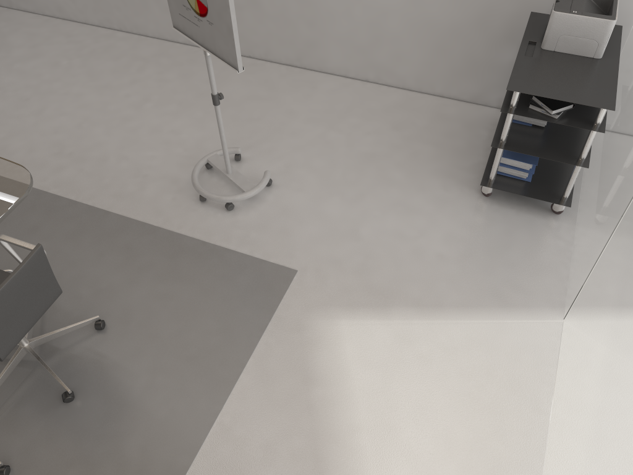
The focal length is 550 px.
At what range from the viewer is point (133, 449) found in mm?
2605

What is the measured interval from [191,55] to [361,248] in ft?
9.05

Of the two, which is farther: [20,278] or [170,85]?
[170,85]

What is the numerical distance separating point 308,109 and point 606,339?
9.69 feet

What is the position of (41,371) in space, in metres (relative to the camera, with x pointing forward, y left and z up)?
(2.89, 1.45, -0.71)

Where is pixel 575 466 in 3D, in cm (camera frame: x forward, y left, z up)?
(203, -96, -85)

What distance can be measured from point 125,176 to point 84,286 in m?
0.98

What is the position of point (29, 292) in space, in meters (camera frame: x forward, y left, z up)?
(2.46, 1.29, -0.25)

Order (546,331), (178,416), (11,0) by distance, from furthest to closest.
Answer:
(11,0), (546,331), (178,416)

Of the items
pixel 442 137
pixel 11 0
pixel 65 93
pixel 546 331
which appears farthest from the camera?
pixel 11 0

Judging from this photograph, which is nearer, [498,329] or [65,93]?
[498,329]

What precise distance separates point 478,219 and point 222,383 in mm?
1915

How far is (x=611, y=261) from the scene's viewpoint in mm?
2375

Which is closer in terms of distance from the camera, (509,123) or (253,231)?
(509,123)

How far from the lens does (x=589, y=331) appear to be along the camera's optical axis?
2408 millimetres

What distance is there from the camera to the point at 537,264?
10.9ft

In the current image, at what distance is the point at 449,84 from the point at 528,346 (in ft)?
7.63

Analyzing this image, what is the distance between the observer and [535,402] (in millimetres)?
2727

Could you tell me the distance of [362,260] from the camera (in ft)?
11.0

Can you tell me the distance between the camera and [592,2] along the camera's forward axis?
3.30 meters

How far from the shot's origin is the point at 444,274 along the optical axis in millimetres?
3272

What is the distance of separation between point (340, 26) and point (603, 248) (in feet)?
9.09

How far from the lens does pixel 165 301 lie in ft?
10.4
